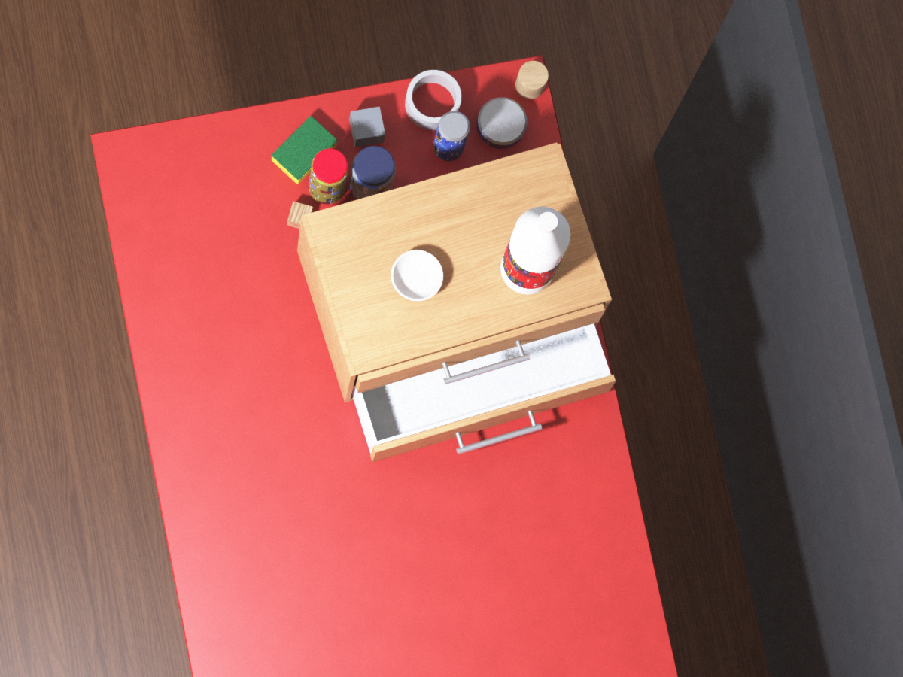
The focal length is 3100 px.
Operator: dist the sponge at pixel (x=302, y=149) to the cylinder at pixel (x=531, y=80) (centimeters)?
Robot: 41 cm
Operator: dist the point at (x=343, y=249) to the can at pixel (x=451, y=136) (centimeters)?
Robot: 30 cm
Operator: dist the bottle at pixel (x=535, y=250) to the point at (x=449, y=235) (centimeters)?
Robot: 29 cm
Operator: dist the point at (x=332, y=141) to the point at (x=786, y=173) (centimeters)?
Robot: 77 cm
